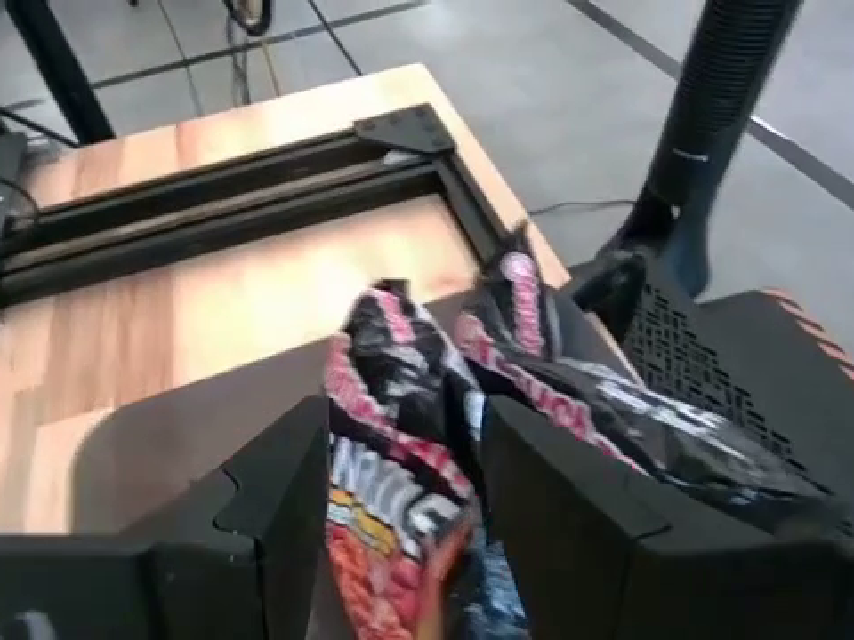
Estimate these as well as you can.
Centering the tool tip on the packet near (669,438) calls for a sideways translation of 3.0 in right.
From the hand camera's perspective, the packet near (669,438) is offset from the gripper centerline by 1.1 in down.
